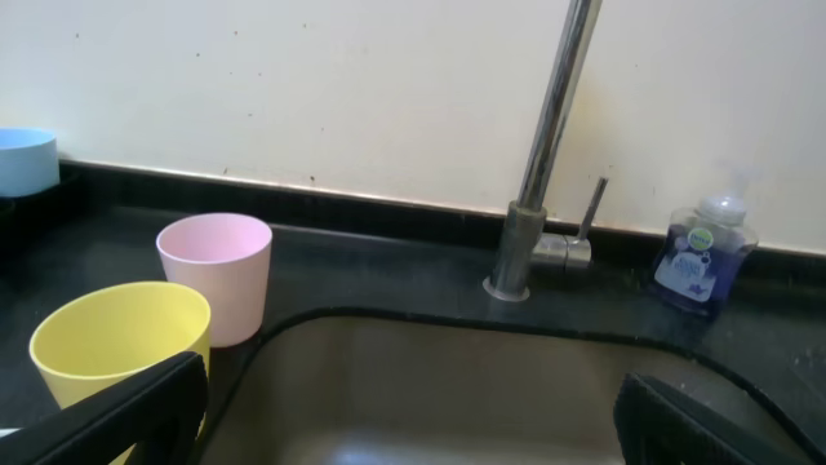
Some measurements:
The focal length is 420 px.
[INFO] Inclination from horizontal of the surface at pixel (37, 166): 85 degrees
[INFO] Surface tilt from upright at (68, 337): 14 degrees
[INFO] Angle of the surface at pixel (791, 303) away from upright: 90 degrees
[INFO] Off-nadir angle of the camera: 63 degrees
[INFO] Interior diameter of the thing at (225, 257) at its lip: 6.6 cm
